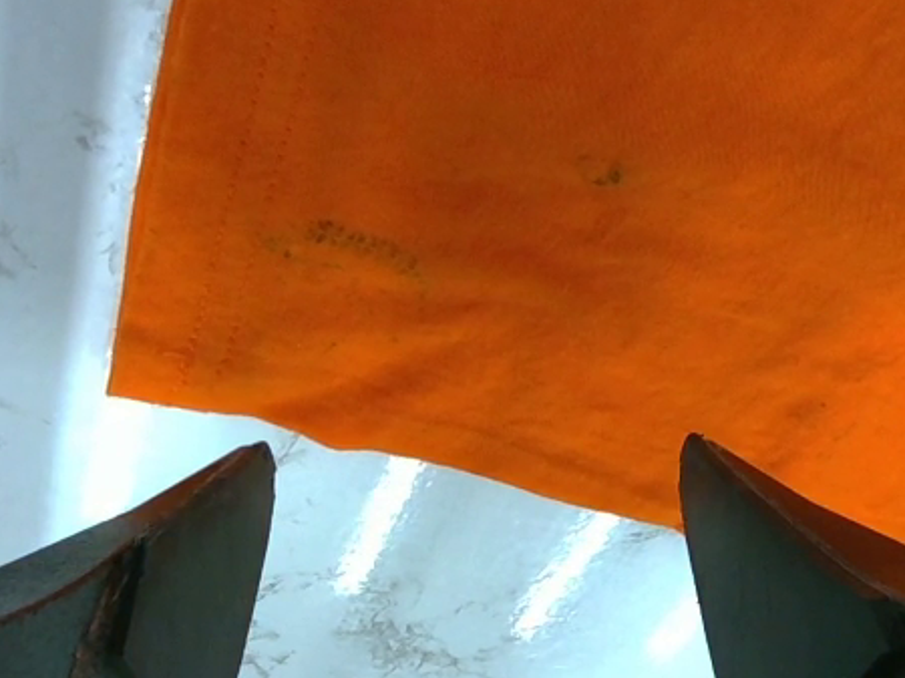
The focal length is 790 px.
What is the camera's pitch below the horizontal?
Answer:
54°
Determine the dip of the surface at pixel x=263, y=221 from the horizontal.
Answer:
1°
